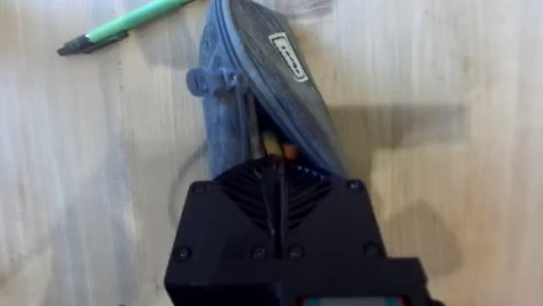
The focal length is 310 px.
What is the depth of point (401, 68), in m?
0.248
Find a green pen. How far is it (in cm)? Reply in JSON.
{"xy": [112, 32], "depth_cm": 26.6}
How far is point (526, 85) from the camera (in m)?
0.239
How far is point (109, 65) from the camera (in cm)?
27.6
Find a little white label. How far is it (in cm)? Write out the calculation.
Pixel: (277, 38)
Opposite edges: (276, 33), (300, 82)
Size in the image = √((300 − 276)² + (82 − 33)²) = 55 px
Real size ≈ 3.7 cm
Distance from the camera = focal length × real size ÷ size in the image = 310 × 3.7 ÷ 55 = 20.9 cm
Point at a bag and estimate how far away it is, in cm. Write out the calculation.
Pixel: (251, 80)
Opposite edges: (203, 107), (312, 78)
Size in the image = √((312 − 203)² + (107 − 78)²) = 113 px
Real size ≈ 7.3 cm
Distance from the camera = focal length × real size ÷ size in the image = 310 × 7.3 ÷ 113 = 20.0 cm
